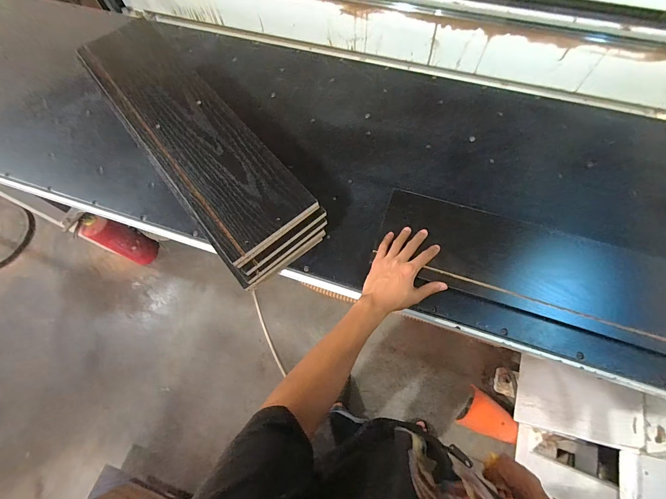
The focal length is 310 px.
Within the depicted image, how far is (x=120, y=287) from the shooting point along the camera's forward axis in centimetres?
158.8

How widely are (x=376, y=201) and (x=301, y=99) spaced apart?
342 millimetres

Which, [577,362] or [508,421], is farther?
[508,421]

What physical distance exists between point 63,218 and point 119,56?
952mm

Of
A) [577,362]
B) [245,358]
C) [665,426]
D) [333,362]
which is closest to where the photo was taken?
[333,362]

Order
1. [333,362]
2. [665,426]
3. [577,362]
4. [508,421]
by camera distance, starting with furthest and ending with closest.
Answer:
[508,421]
[665,426]
[577,362]
[333,362]

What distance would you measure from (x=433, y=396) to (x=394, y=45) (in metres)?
1.341

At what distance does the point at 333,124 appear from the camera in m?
0.714

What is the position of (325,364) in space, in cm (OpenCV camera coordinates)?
(-1.0, 16.2, 43.1)

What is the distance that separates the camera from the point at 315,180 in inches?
26.27

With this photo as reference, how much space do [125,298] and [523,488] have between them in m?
1.736

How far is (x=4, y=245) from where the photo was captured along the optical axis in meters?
1.781

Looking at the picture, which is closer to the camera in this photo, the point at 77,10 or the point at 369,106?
the point at 369,106

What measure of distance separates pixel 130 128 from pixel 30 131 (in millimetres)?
406

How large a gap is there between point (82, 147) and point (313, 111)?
0.574 metres

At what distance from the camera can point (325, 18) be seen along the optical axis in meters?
1.003

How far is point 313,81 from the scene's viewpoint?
774mm

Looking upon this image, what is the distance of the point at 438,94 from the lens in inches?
29.02

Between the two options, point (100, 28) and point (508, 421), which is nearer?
point (100, 28)

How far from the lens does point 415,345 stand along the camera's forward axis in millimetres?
1355

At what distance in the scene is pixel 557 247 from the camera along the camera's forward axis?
568 mm

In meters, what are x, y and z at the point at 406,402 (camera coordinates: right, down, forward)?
(0.315, 0.651, 1.290)

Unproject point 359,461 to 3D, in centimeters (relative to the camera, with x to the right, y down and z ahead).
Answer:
(3.4, 26.6, 38.3)
